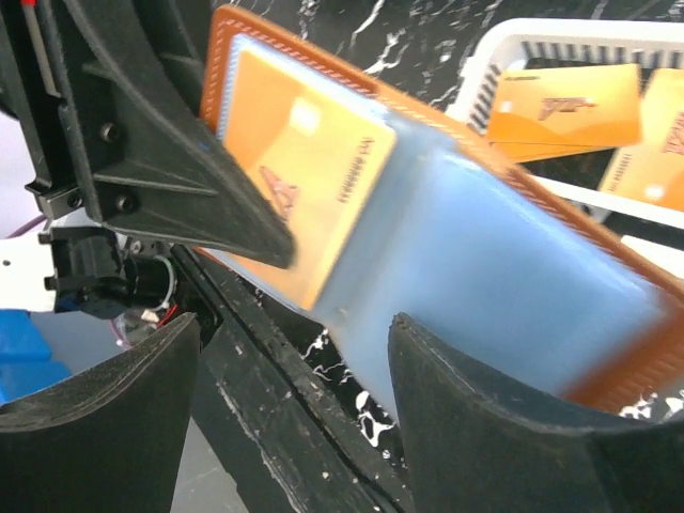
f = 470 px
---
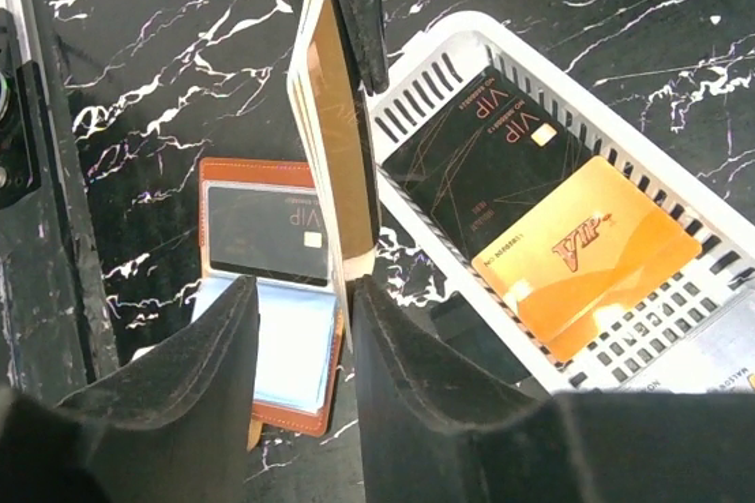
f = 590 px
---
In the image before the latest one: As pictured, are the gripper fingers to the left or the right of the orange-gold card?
left
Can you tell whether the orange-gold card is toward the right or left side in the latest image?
right
